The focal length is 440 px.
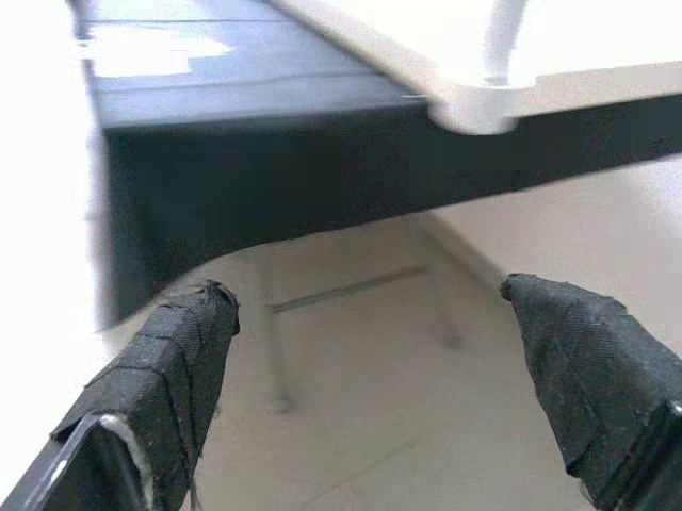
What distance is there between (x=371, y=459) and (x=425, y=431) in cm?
12.8

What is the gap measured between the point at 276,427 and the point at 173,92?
700 mm

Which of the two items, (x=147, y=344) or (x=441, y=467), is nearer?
(x=147, y=344)

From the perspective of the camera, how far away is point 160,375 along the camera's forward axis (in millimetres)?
66

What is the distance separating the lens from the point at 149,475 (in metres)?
0.06

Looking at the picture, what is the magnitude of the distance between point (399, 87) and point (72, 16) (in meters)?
0.36

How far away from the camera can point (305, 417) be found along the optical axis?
875 millimetres

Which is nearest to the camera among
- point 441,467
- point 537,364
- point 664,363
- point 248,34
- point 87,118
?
point 664,363

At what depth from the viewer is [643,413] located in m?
0.06

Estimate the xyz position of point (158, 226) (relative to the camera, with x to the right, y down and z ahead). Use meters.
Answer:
(-0.133, -0.020, 0.305)

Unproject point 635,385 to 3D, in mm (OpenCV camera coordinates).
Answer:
(42, 19, 62)

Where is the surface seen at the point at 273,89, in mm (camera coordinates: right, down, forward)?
(-61, -136, 356)

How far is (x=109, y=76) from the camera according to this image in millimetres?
339

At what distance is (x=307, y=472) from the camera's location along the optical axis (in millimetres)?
804

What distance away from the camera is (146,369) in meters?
0.07

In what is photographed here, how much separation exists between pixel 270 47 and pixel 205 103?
165 mm

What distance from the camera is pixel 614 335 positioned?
0.228 ft

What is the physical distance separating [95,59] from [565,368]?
428mm

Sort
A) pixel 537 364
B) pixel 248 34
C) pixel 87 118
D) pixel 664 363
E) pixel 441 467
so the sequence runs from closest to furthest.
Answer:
pixel 664 363 < pixel 537 364 < pixel 87 118 < pixel 248 34 < pixel 441 467

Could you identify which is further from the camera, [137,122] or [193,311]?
[137,122]

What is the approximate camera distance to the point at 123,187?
279mm

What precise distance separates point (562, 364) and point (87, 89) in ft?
1.17
